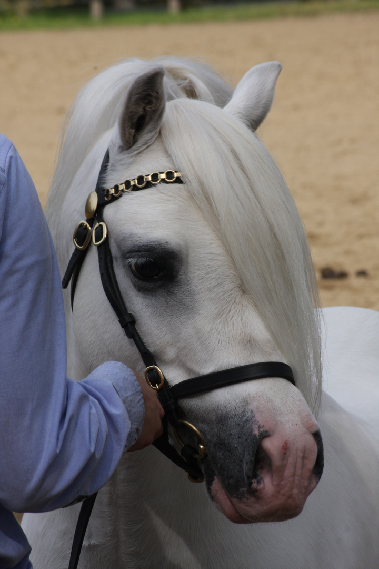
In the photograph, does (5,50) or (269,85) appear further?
(5,50)

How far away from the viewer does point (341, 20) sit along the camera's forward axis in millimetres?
15609

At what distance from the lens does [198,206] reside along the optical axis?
1.14 meters

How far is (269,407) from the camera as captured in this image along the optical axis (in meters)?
1.03

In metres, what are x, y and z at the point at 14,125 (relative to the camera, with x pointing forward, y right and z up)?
(8.62, -2.71, 2.45)

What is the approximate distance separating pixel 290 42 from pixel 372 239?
9.56 metres

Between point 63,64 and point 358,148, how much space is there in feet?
24.2

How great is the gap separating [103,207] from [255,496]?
67cm

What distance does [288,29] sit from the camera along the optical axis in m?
14.9

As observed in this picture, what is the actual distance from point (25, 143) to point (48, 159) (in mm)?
925

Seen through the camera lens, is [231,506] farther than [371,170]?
No

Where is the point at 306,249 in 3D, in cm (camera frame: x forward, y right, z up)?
(124, 26, 8)

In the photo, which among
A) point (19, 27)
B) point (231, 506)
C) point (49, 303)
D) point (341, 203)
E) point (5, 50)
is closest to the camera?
point (49, 303)

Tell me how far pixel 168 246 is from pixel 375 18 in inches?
664

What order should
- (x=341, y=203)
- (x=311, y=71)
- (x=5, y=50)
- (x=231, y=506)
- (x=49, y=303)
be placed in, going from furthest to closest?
(x=5, y=50) → (x=311, y=71) → (x=341, y=203) → (x=231, y=506) → (x=49, y=303)

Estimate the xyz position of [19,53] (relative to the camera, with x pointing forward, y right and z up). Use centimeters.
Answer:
(1332, -407, 551)

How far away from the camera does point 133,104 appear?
1196 mm

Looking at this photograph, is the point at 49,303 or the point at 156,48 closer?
the point at 49,303

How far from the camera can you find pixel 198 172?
3.79 ft

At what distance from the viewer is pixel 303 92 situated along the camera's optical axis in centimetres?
970

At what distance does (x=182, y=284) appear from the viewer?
3.62ft

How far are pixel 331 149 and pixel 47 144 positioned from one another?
3.93 m

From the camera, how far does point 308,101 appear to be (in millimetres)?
9289
